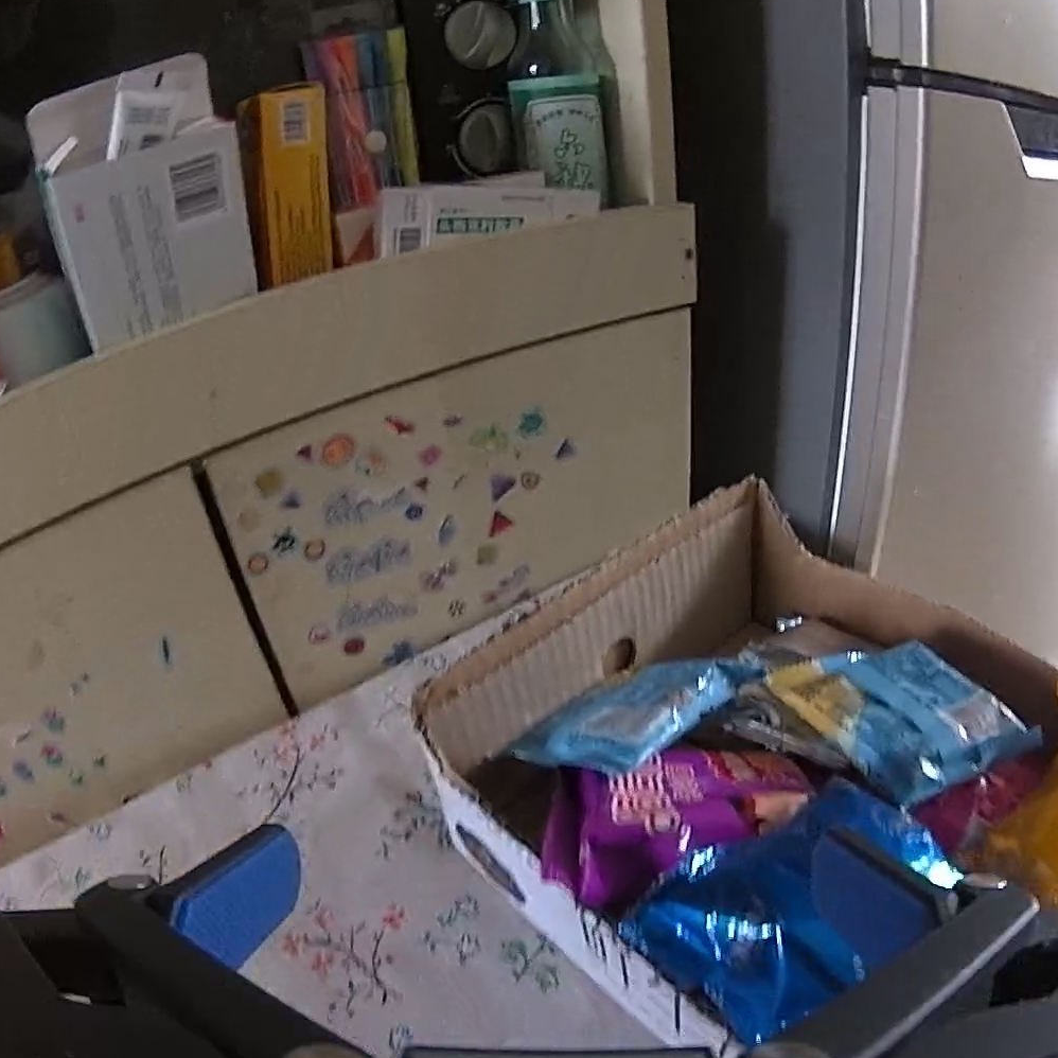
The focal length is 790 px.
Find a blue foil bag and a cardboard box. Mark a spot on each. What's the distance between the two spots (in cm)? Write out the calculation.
Blue foil bag: at (616, 726), depth ≈ 27.6 cm
Cardboard box: at (727, 563), depth ≈ 36.2 cm
Difference across the image ≈ 8.9 cm
Depth difference = 36.2 − 27.6 = 8.6 cm
Total distance = √(difference across the image² + depth difference²) = √(8.9² + 8.6²) = 12.4 cm
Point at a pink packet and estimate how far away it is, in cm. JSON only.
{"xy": [616, 835], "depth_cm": 22.4}
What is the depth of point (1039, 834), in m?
0.197
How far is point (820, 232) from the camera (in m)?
0.392
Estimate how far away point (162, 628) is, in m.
0.338
